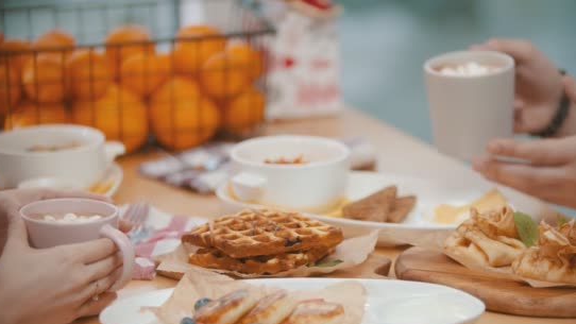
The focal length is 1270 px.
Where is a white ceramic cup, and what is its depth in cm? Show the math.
Location: (291, 177)
Edge pixels: (234, 168), (348, 174)
Span in pixels = sqrt((348 - 234)^2 + (174 - 168)^2) = 114 px
Real span: about 11.6 cm
Distance = focal length * real span / span in pixels = 1270 * 11.6 / 114 = 129.2 cm
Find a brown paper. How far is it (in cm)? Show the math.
Location: (342, 253)
Edge pixels: (157, 268), (374, 249)
Span in pixels = sqrt((374 - 157)^2 + (268 - 249)^2) = 218 px
Real span: about 20.1 cm
Distance = focal length * real span / span in pixels = 1270 * 20.1 / 218 = 117.1 cm
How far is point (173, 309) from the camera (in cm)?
104.5
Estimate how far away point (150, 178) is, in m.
1.505
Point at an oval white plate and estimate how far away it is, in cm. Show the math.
Location: (404, 187)
Edge pixels: (225, 206), (512, 200)
Span in pixels = sqrt((512 - 225)^2 + (206 - 200)^2) = 287 px
Real span: about 30.8 cm
Distance = focal length * real span / span in pixels = 1270 * 30.8 / 287 = 136.3 cm
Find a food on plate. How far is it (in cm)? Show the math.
Location: (263, 241)
Edge pixels: (184, 241), (343, 237)
Span in pixels = sqrt((343 - 184)^2 + (241 - 237)^2) = 159 px
Real span: about 14.3 cm
Distance = focal length * real span / span in pixels = 1270 * 14.3 / 159 = 114.2 cm
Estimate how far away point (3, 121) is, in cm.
152.1
